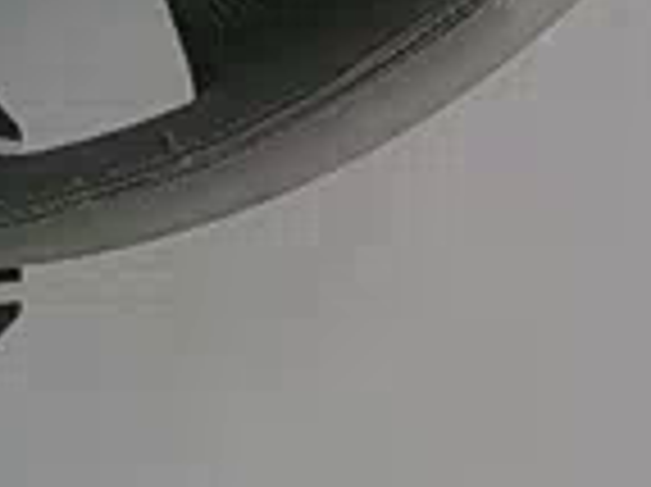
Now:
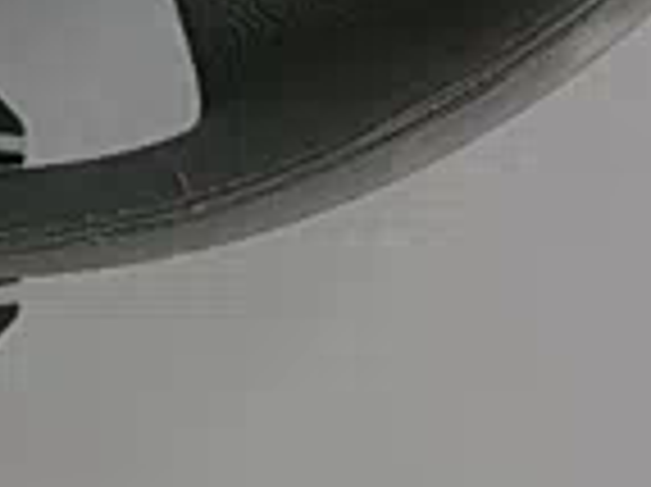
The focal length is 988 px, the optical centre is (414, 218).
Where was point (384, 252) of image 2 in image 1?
[368, 242]
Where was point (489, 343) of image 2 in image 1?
[470, 324]
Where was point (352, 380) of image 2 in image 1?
[342, 364]
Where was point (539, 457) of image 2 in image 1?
[522, 432]
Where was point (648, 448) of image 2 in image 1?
[625, 419]
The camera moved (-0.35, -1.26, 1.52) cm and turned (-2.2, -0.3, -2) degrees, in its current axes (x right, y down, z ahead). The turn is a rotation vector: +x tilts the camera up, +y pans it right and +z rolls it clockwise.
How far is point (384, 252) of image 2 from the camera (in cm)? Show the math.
Match in image 1: (368, 242)
Lens distortion: small
Corrected for the turn = (368, 242) rotated by (2.2, 0.3, 2) degrees = (373, 203)
Shift in y = 203 − 252 = -49 px
Pixels from centre = 203 − 218 = -15 px
Depth = (focal length × move down − pixels from centre × move ahead) ÷ shift = (988 × (-1.26) − (-15) × 1.52) ÷ (-49) = (-1244.88 − (-22.8)) ÷ (-49) = -1222.08 ÷ (-49) = 24.9 cm
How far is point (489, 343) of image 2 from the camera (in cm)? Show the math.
Match in image 1: (470, 324)
Lens distortion: small
Corrected for the turn = (470, 324) rotated by (2.2, 0.3, 2) degrees = (472, 288)
Shift in y = 288 − 343 = -55 px
Pixels from centre = 288 − 218 = 70 px
Depth = (focal length × move down − pixels from centre × move ahead) ÷ shift = (988 × (-1.26) − 70 × 1.52) ÷ (-55) = (-1244.88 − 106.4) ÷ (-55) = -1351.28 ÷ (-55) = 24.6 cm
